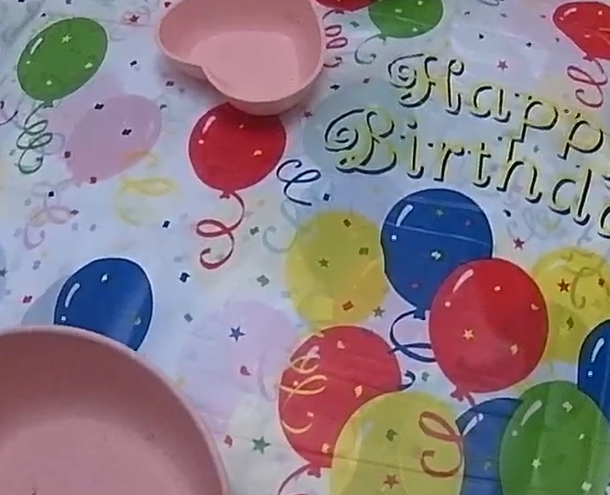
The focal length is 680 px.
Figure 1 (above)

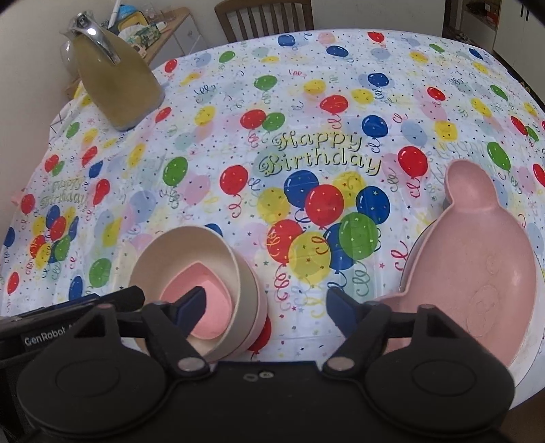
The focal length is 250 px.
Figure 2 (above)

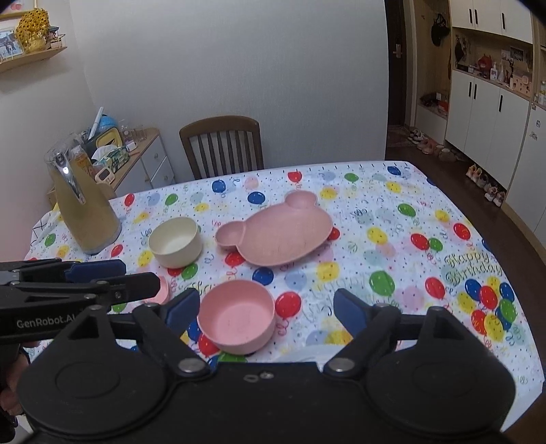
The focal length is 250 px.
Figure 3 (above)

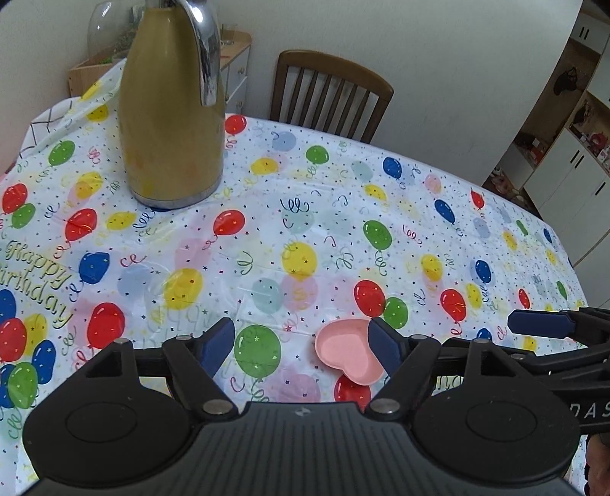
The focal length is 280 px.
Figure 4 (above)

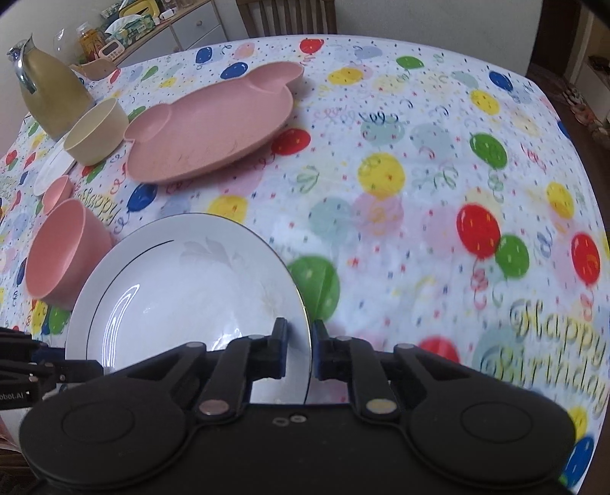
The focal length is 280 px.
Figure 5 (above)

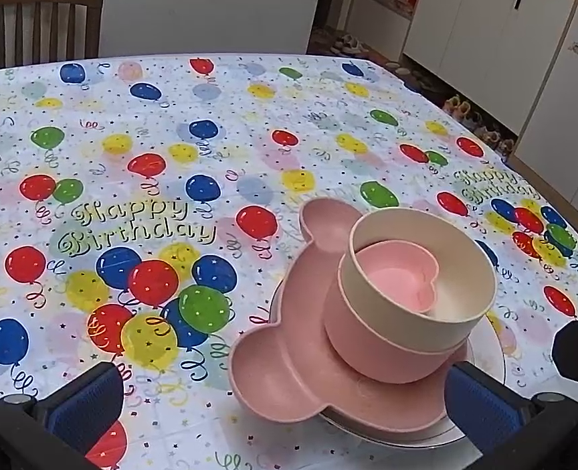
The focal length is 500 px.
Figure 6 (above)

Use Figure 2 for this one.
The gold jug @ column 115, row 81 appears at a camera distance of 361 mm.
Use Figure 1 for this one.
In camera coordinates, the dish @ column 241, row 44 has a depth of 304 mm.
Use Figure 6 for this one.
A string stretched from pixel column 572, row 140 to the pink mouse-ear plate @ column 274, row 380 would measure 2253 mm.
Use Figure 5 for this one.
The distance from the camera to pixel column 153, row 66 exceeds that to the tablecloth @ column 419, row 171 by 227 mm.
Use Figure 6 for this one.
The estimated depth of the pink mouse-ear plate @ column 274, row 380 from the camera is 330 mm.
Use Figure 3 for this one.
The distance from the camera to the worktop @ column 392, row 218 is 522 mm.
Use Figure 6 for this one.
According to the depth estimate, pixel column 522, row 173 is 2349 mm from the camera.
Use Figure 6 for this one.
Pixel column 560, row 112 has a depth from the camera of 2082 mm.
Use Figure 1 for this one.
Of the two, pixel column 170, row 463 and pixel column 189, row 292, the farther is pixel column 189, row 292.
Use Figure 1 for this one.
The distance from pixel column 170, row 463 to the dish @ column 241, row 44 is 200 mm.
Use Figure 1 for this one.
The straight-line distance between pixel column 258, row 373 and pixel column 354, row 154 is 99 mm.
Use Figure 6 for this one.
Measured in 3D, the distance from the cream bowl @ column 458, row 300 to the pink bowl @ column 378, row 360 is 81 mm.
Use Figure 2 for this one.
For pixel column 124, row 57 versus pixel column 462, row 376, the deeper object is pixel column 124, row 57.
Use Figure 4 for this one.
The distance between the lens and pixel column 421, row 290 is 354 mm.
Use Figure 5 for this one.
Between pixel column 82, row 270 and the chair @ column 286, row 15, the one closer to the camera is pixel column 82, row 270.
